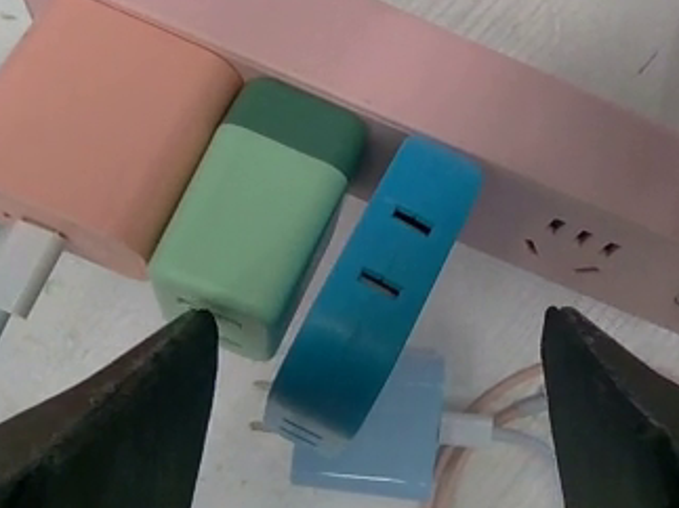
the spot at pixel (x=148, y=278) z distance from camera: 16.4 centimeters
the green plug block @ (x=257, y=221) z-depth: 14.9 centimeters
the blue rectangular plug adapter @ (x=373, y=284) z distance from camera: 13.7 centimeters
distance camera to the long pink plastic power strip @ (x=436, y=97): 15.7 centimeters
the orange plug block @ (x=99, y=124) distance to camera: 15.3 centimeters
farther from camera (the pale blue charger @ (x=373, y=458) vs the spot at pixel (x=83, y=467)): the pale blue charger @ (x=373, y=458)
